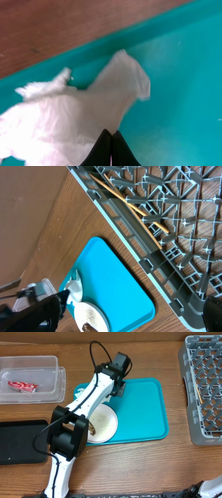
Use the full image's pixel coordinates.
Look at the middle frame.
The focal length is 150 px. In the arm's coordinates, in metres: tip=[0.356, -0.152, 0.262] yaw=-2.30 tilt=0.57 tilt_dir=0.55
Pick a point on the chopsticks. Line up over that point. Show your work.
Chopsticks: at (130, 205)
Spot straight below the gripper: (198, 235)
Gap right in the image ~ -0.150 m
Gap up in the image ~ 0.062 m
Image right, in the arm's axes = (cos(yaw), sin(yaw)) = (cos(-2.30), sin(-2.30)) = (-0.666, -0.746)
Image up, in the arm's axes = (-sin(yaw), cos(yaw)) = (0.746, -0.666)
Move = gap right * image right + gap up * image up = -0.150 * (-0.666, -0.746) + 0.062 * (0.746, -0.666) = (0.146, 0.071) m
New position = tip + move = (0.356, -0.152) + (0.146, 0.071) = (0.502, -0.081) m
Length of the move = sqrt(0.146**2 + 0.071**2) = 0.162 m
Lined up before the move (within 0.02 m)? 0.162 >= 0.02, so no
